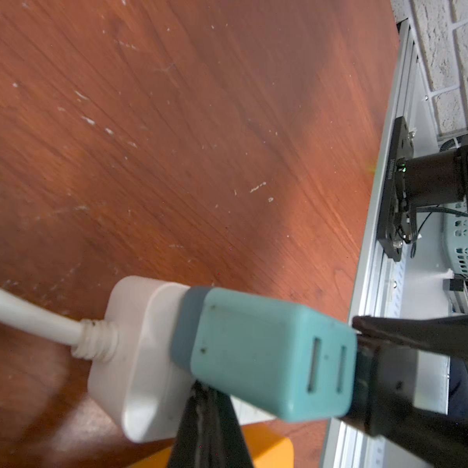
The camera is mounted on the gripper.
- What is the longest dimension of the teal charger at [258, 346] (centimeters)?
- 5.8 centimetres
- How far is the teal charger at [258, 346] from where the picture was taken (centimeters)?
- 6.8 centimetres
